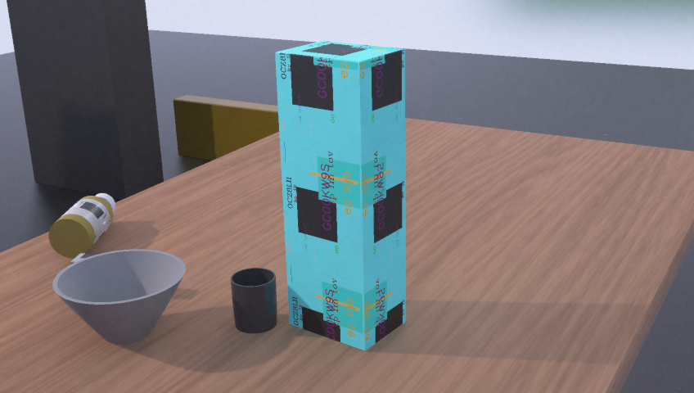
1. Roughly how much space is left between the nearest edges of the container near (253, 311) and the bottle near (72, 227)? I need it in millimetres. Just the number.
237
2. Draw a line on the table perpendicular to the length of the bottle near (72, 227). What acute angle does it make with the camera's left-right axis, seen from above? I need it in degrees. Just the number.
5
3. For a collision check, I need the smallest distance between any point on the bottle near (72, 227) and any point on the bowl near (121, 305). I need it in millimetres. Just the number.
136
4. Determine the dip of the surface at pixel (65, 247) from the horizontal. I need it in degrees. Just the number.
90
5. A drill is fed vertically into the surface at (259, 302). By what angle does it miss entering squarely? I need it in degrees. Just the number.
89
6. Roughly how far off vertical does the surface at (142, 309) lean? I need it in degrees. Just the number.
31
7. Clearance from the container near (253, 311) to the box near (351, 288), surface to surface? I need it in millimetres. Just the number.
11
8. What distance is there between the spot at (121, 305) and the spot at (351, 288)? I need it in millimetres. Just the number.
197
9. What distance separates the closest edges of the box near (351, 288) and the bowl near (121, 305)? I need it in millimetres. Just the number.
92
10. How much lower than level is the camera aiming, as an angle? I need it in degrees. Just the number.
20
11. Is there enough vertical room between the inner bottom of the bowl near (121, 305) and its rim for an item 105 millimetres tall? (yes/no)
No.
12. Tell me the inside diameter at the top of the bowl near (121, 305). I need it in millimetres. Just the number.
110
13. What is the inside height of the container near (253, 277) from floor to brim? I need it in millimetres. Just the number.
41
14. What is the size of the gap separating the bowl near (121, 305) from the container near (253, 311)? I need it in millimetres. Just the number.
42
